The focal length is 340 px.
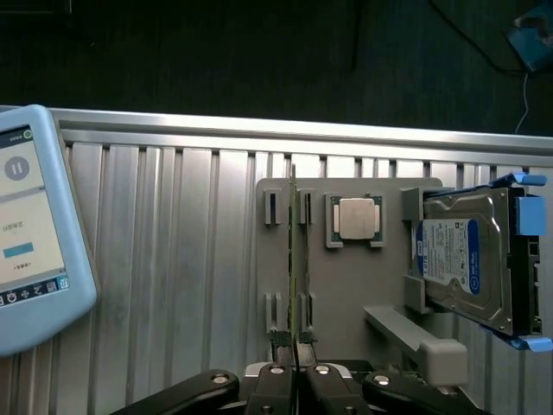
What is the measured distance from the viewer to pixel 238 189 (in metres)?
0.376

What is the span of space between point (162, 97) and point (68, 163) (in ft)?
3.084

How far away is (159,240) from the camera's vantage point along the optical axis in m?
0.369

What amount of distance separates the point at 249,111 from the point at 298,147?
0.915m

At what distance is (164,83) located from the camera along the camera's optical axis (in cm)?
122.3

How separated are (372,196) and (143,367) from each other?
30.6 centimetres

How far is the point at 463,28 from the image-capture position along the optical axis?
1334 mm

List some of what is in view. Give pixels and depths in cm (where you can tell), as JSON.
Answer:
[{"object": "ram", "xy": [292, 260]}, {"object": "light-blue touchscreen pendant", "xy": [34, 234], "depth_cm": 32.6}, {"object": "processor", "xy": [356, 219], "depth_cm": 35.8}]

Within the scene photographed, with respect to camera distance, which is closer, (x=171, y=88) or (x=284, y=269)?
(x=284, y=269)

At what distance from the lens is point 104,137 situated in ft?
1.209

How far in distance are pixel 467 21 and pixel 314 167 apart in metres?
1.392

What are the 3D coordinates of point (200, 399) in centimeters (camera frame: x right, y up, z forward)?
(-2.0, -5.0, 9.0)

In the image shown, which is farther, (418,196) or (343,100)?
(343,100)

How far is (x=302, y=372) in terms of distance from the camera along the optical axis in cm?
11.2

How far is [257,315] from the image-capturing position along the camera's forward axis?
0.364m

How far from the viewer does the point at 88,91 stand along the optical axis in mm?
1202

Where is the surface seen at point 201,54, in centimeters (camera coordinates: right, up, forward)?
(-27.1, 57.4, 124.0)
